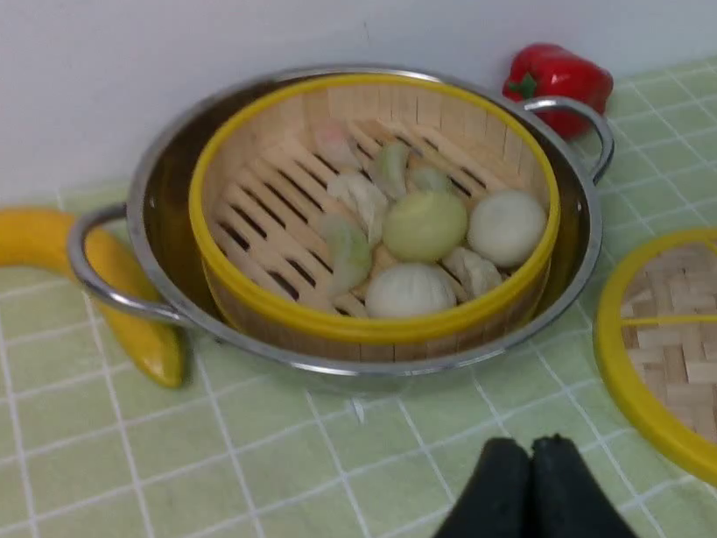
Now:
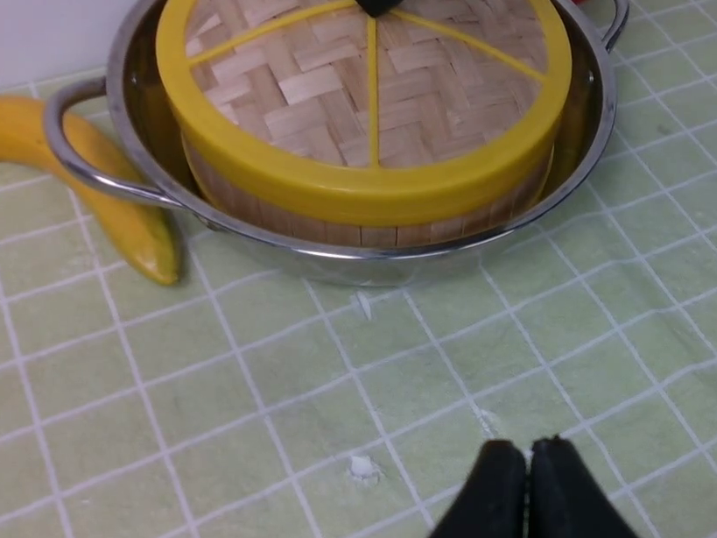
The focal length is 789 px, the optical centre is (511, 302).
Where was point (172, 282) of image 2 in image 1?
[176, 385]
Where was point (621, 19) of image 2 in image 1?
[607, 154]
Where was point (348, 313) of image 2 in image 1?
[342, 417]
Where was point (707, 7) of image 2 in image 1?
[690, 141]
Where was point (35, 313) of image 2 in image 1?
[41, 410]
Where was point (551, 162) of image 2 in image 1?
[540, 281]
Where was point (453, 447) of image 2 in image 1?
out of view
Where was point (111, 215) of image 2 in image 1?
[123, 322]
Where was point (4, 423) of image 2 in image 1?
[3, 517]
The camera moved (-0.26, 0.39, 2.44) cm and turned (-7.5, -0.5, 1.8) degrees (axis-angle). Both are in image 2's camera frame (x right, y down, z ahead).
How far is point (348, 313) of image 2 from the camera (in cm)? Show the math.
Same point in image 1: (342, 417)
Lens distortion: small
Without the rotation = (342, 417) rotated by (7.5, 0.5, -1.8) degrees = (353, 318)
Disparity in x = 353 - 348 = 5 px, too small to triangulate
Depth: about 43.1 cm
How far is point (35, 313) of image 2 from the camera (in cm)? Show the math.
Same point in image 1: (41, 410)
Lens distortion: small
Without the rotation = (41, 410) rotated by (7.5, 0.5, -1.8) degrees = (57, 320)
Disparity in x = 57 - 35 = 22 px
Pixels from centre = 57 - 511 = -454 px
Depth = (focal length * move right - pixels from centre * move ahead) / disparity = (789 * (-0.26) - (-454) * 2.44) / 22 = (-205.14 - (-1107.76)) / 22 = 902.62 / 22 = 41.0 cm
